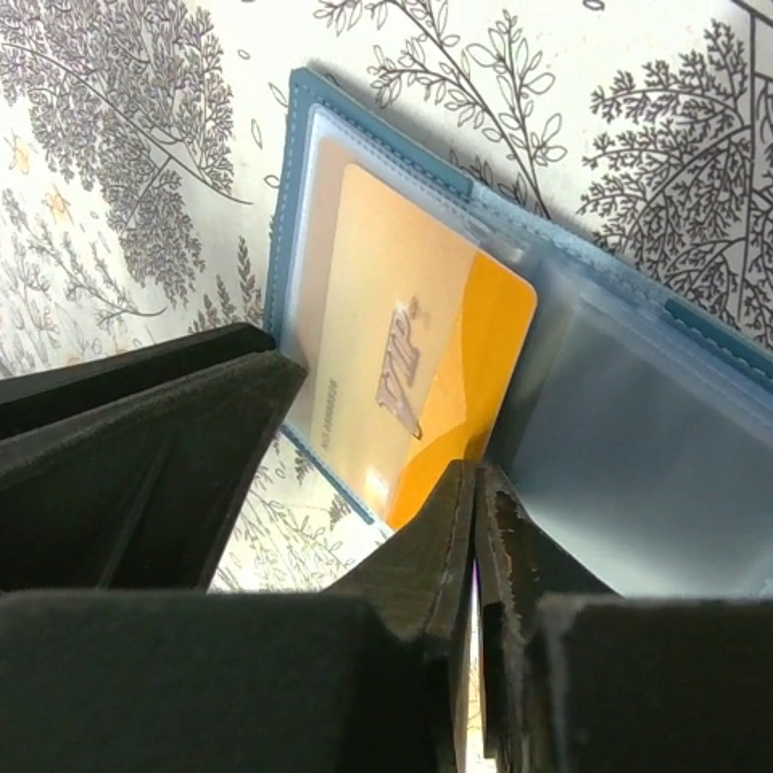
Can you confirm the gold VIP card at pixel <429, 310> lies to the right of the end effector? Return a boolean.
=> False
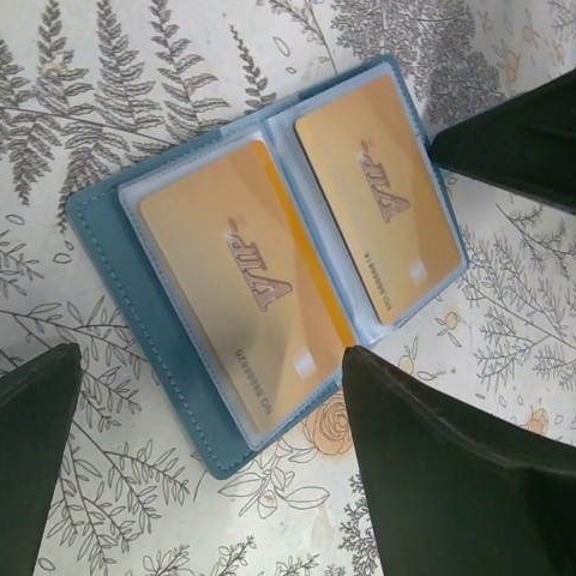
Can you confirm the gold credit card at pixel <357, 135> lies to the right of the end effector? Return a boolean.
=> True
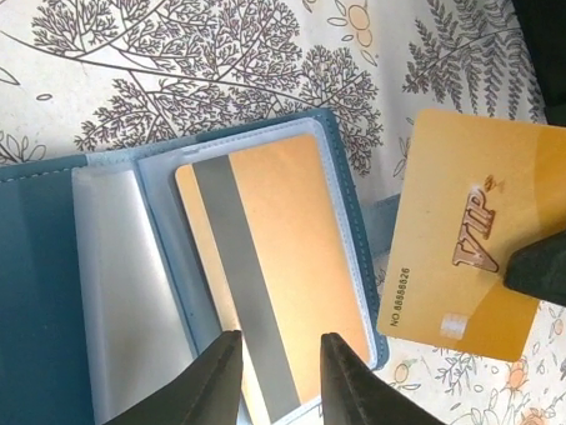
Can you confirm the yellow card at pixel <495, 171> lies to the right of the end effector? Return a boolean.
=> True
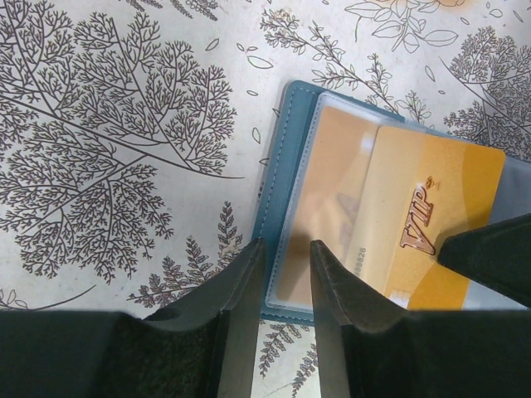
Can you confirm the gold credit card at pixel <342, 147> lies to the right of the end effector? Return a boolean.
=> True
